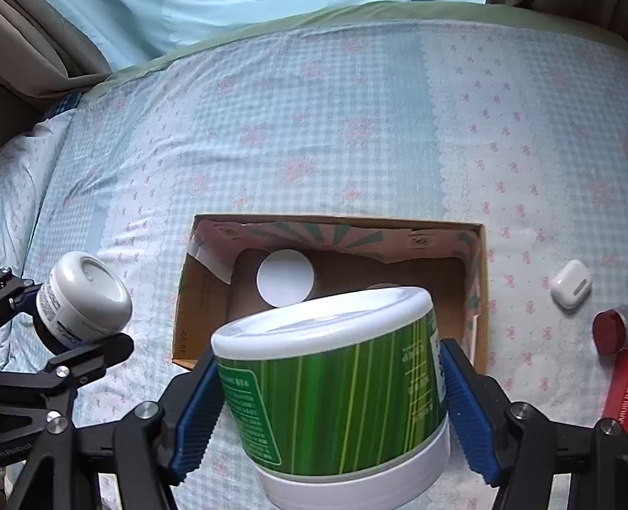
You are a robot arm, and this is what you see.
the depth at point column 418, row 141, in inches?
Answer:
approx. 16.7 in
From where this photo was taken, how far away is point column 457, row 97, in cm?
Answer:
approx. 42.5 cm
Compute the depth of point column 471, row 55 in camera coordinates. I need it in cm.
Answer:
approx. 43.8 cm
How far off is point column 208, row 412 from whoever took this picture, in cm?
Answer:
approx. 8.6 cm
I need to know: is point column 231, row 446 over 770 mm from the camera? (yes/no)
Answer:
no
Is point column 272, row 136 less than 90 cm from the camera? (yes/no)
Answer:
yes
